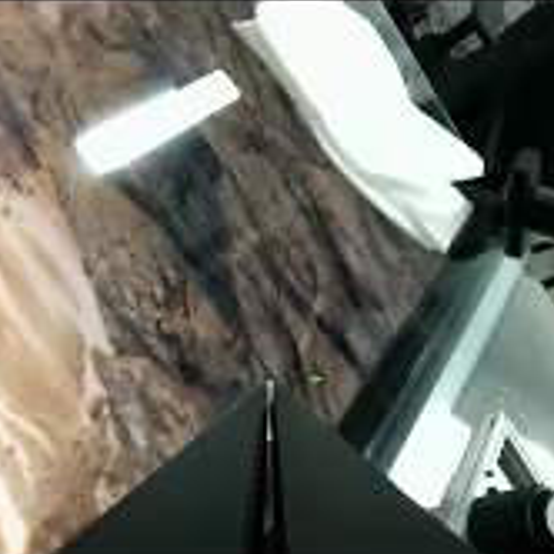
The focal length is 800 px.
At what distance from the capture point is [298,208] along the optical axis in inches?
32.87

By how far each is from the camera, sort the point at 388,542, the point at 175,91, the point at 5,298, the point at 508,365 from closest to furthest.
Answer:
the point at 388,542
the point at 5,298
the point at 175,91
the point at 508,365

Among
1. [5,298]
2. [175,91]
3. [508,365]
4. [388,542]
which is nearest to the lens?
[388,542]

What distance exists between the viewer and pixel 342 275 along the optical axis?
0.853m

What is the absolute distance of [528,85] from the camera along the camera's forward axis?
5.427 ft

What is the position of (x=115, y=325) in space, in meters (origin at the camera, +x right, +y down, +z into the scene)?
(-0.122, 0.037, 0.605)

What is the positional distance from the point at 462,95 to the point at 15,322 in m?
1.446

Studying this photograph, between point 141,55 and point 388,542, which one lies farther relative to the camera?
point 141,55

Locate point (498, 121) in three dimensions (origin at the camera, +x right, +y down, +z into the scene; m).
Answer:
(0.476, -0.333, 1.734)

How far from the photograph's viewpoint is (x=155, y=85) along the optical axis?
2.407 ft

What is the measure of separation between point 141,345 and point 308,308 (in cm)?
22.1

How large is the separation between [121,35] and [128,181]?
0.497 feet

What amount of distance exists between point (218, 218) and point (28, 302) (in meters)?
0.228

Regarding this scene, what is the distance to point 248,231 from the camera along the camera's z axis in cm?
76.2

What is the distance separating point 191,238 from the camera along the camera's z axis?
0.701 m

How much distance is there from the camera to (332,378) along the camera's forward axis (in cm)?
78.0

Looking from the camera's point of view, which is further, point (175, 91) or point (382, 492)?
point (175, 91)

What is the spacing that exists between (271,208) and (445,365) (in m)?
0.301

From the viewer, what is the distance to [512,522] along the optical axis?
0.786 meters

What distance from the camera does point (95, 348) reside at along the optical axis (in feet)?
1.912

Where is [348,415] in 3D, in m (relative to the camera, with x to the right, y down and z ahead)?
(0.070, 0.135, 0.779)

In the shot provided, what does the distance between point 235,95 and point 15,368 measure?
40.4cm

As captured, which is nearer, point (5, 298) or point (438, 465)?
point (5, 298)
